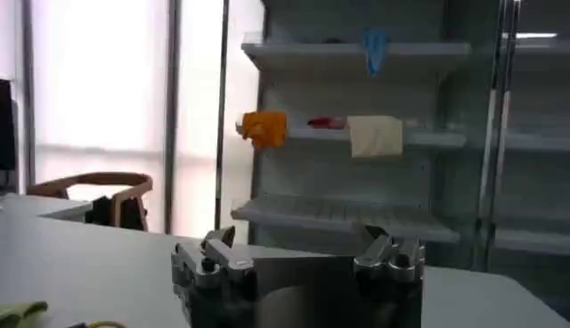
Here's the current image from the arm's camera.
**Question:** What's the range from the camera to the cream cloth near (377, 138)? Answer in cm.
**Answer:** About 111.9 centimeters.

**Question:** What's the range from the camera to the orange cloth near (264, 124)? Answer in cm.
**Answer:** About 118.5 centimeters.

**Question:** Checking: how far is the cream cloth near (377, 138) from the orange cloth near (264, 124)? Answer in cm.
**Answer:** About 44.4 centimeters.

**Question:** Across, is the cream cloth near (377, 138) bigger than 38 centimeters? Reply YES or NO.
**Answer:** NO.

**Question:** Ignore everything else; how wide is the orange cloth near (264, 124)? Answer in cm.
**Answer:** About 17.7 centimeters.

